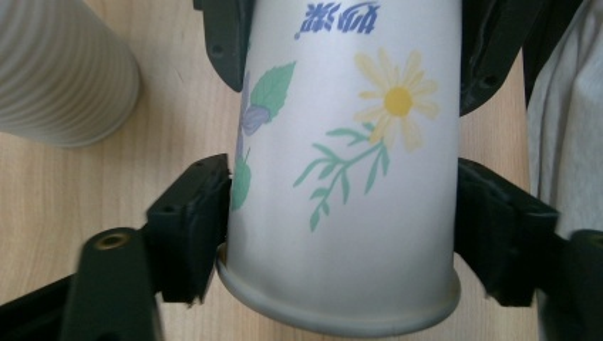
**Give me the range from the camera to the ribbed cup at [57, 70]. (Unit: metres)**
~0.119 meters

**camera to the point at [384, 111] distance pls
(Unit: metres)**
~0.063 meters

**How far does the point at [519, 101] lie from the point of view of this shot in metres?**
~0.184 meters

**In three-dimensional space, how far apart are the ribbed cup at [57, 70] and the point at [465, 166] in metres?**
~0.148 meters

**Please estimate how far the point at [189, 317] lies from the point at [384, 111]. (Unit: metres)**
~0.152 meters

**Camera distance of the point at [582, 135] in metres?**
~0.164 meters

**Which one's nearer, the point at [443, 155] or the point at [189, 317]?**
the point at [443, 155]

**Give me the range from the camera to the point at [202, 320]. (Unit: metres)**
~0.161 meters

